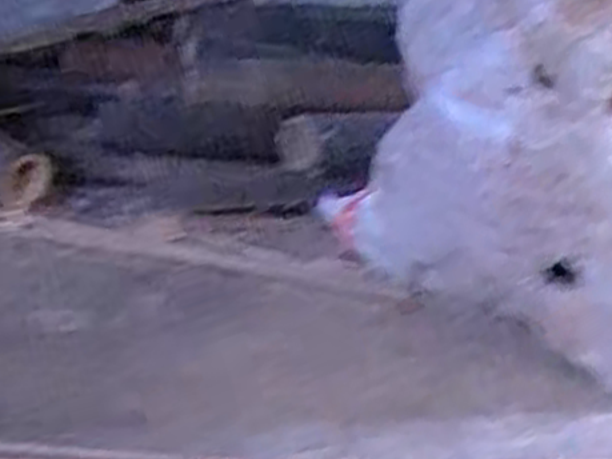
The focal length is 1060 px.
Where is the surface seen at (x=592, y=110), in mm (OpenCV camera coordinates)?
(270, -112, 976)

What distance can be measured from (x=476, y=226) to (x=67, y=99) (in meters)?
0.761

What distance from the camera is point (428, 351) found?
1.147m

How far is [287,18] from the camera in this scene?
1.713 m

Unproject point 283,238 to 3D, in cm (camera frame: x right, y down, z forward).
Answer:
(-2.9, 1.0, 138.9)

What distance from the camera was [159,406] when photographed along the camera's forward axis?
3.872 feet

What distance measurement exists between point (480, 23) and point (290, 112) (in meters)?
0.450

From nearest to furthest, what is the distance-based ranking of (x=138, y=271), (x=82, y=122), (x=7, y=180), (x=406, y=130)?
(x=406, y=130) → (x=138, y=271) → (x=7, y=180) → (x=82, y=122)

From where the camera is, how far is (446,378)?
1.128 meters

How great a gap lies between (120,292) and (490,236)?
16.99 inches

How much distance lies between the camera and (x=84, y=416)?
1172 mm

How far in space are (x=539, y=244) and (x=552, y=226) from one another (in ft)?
0.094

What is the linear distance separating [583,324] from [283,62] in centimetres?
78.4

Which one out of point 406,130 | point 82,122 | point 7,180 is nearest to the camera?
point 406,130

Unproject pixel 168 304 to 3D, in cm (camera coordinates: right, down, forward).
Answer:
(-15.5, 8.4, 123.7)

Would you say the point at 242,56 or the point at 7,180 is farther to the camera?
the point at 242,56

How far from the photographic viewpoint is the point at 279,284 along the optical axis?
125.7 cm

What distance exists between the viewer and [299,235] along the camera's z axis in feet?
4.574

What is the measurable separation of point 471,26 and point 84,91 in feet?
2.352

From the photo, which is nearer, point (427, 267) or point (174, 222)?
point (427, 267)

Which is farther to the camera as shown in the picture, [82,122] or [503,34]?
[82,122]

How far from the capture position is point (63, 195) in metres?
1.372

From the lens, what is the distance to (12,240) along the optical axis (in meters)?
1.339
